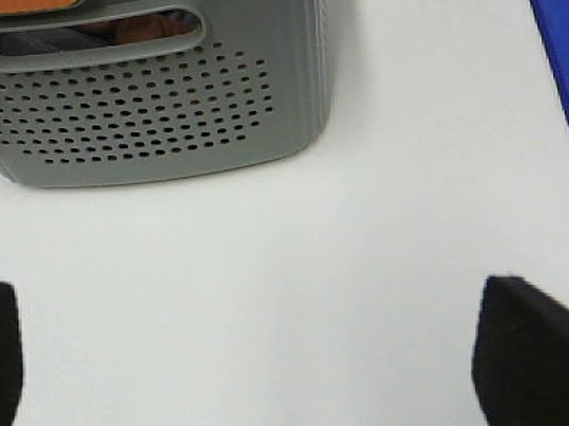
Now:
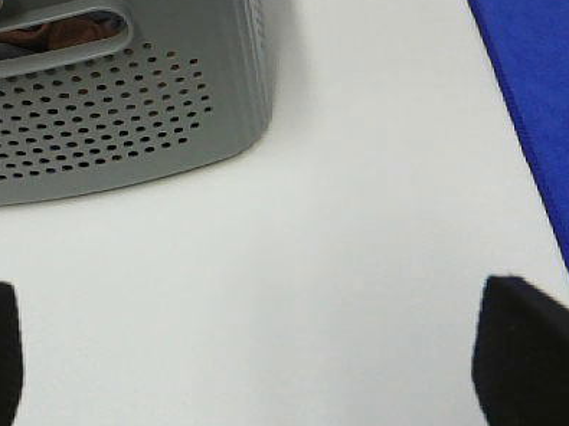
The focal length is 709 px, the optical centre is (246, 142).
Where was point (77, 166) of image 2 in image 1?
[137, 155]
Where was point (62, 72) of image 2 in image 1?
[134, 65]
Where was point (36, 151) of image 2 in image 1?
[100, 139]
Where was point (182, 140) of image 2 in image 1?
[240, 137]
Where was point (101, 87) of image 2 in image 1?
[169, 81]
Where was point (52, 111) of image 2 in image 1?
[120, 101]
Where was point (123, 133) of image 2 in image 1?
[184, 126]
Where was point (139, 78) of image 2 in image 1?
[205, 75]
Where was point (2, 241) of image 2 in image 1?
[59, 221]
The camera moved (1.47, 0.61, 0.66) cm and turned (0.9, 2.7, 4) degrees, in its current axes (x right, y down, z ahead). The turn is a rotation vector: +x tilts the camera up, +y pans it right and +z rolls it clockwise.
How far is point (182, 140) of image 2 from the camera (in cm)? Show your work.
In image 1: (240, 137)
Lens distortion: small
With the camera's turn undone = (240, 137) rotated by (-0.9, -2.7, -4) degrees = (207, 150)
Disparity in x = 207 - 182 = 25 px
Pixels from centre = 207 - 246 = -39 px
Depth = (focal length * move right - pixels from centre * move ahead) / disparity = (709 * 1.47 - (-39) * 0.66) / 25 = (1042.23 - (-25.74)) / 25 = 1067.97 / 25 = 42.7 cm
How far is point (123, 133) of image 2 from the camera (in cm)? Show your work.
In image 1: (184, 126)
Lens distortion: small
With the camera's turn undone = (184, 126) rotated by (-0.9, -2.7, -4) degrees = (150, 143)
Disparity in x = 150 - 123 = 27 px
Pixels from centre = 150 - 246 = -96 px
Depth = (focal length * move right - pixels from centre * move ahead) / disparity = (709 * 1.47 - (-96) * 0.66) / 27 = (1042.23 - (-63.36)) / 27 = 1105.59 / 27 = 40.9 cm
